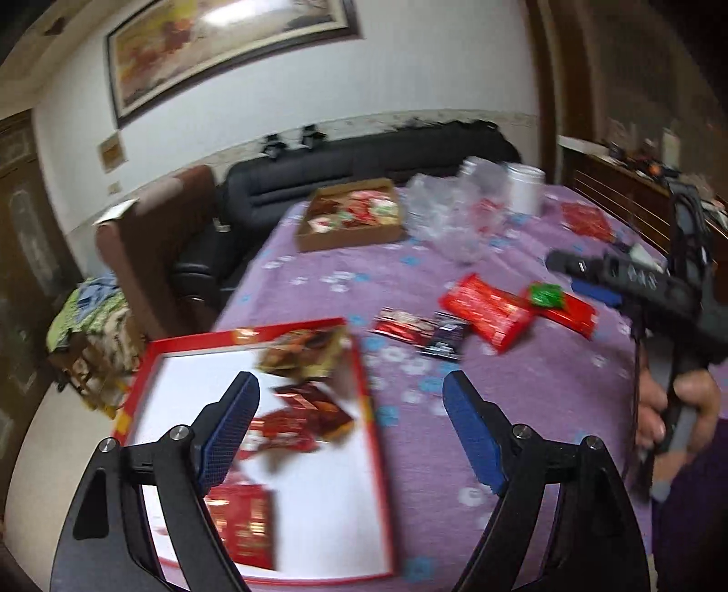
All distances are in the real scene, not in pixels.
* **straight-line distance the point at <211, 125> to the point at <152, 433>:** 193.2 centimetres
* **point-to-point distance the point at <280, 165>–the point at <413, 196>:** 126.5 centimetres
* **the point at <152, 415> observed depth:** 23.7 centimetres
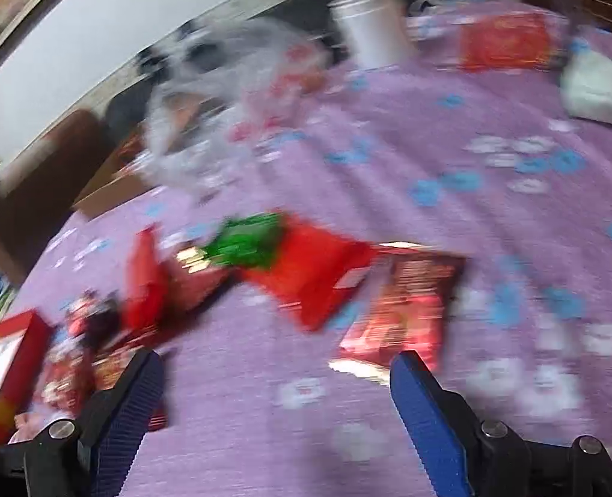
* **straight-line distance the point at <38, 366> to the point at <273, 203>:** 27.9 centimetres
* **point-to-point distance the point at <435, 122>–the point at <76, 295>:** 39.9 centimetres
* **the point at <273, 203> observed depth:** 30.0 centimetres
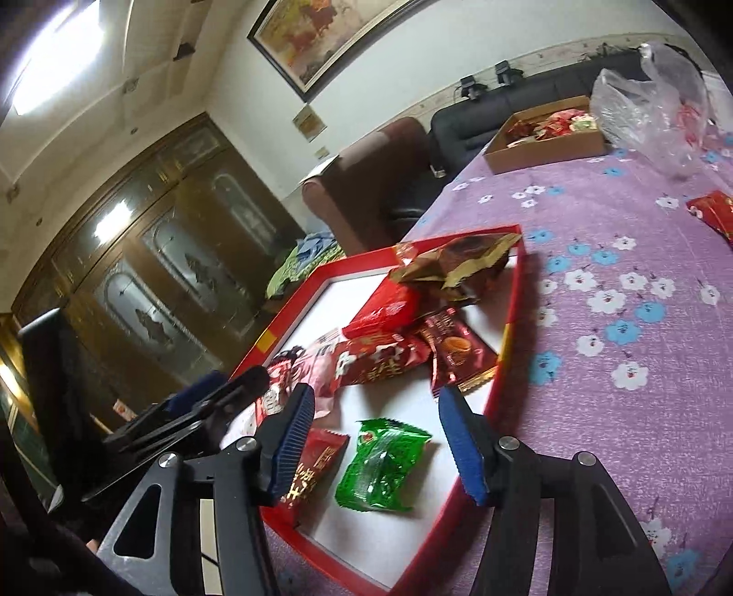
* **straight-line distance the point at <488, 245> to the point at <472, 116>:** 148.4 centimetres
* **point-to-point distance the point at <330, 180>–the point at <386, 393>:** 121.2 centimetres
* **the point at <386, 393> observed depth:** 18.3 centimetres
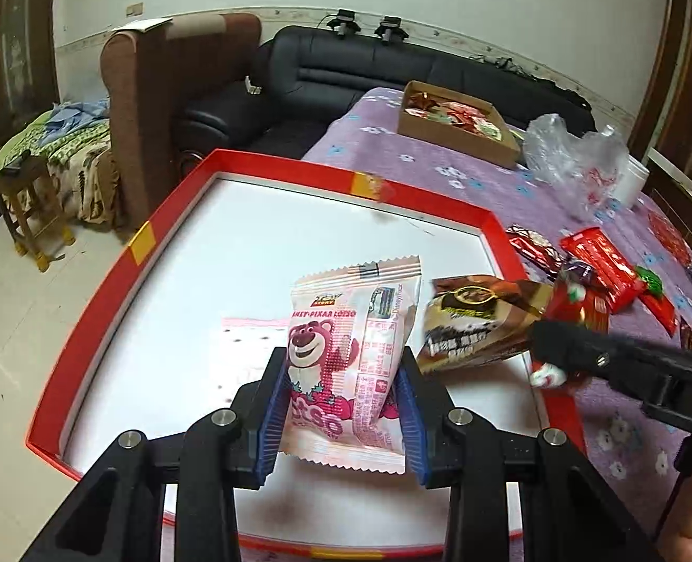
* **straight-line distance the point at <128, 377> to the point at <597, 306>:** 23.0 centimetres
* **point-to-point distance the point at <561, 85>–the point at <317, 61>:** 137.4 centimetres
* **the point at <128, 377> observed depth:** 13.1 centimetres
